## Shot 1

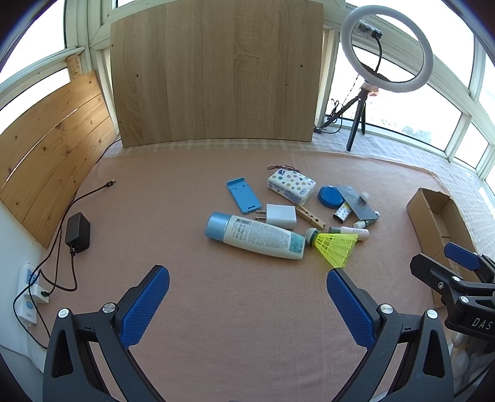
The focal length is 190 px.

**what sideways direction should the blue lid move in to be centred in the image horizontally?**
left

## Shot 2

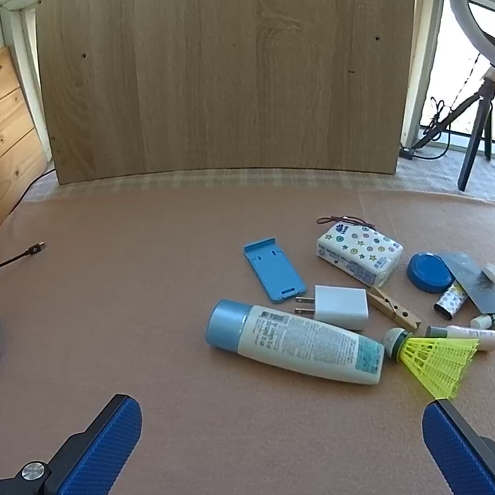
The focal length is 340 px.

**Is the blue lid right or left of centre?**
right

